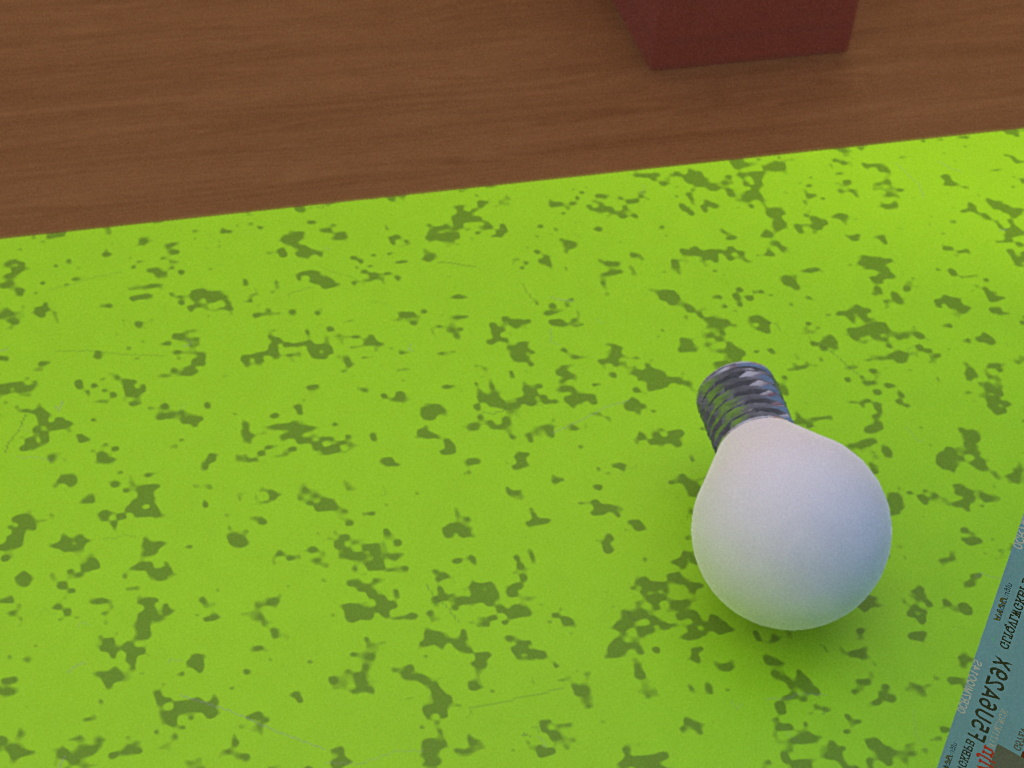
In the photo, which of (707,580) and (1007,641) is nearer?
(1007,641)

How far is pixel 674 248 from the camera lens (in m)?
0.773

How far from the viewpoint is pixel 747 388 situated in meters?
0.665

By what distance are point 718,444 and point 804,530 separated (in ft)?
0.191

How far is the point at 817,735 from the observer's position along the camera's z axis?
2.034ft

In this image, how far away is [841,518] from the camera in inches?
24.08

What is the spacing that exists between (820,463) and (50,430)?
0.237m

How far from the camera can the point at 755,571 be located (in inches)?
24.18

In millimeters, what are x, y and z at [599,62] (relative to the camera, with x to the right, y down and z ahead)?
(91, -336, 2318)

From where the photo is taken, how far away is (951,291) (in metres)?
0.768

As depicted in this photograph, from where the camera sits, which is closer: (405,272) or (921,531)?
(921,531)

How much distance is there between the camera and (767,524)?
611mm

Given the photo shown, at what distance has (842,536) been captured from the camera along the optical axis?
61.1cm

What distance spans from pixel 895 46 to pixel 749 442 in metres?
1.824

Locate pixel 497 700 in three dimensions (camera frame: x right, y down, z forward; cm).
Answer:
(-0.4, 8.8, 62.0)

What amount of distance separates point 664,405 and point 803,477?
0.106 m

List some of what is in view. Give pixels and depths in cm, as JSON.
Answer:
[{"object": "bulb", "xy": [783, 509], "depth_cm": 61.1}]

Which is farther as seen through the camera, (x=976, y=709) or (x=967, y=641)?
(x=967, y=641)
